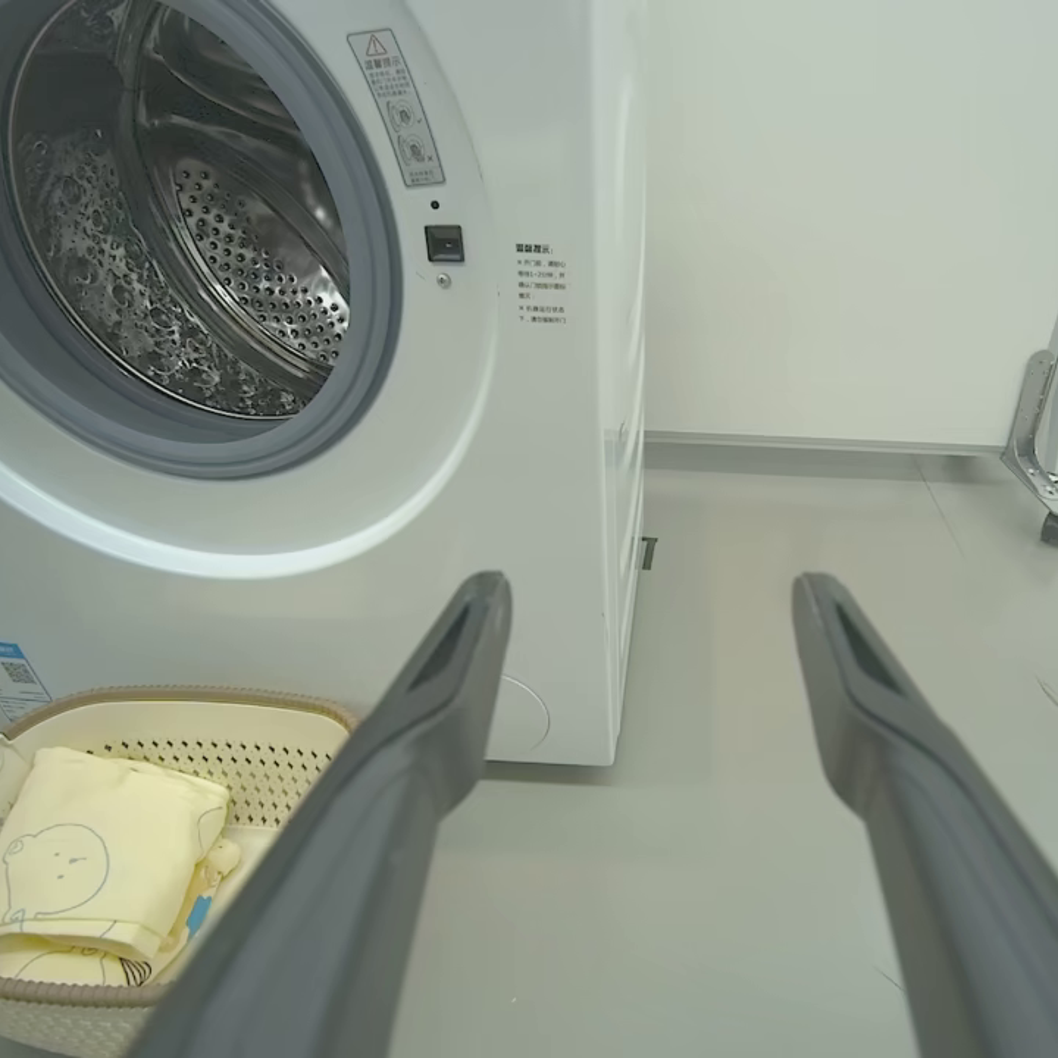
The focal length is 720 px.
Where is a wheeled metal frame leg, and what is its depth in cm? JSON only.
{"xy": [1017, 457], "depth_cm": 109.0}
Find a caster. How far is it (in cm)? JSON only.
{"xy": [1057, 531], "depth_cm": 99.7}
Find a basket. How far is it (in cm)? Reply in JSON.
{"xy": [253, 739], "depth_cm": 56.8}
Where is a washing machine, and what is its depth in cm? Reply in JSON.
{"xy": [194, 252], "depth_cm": 76.6}
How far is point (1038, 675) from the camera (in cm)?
79.0
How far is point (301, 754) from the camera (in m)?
0.567
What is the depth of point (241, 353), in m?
0.736
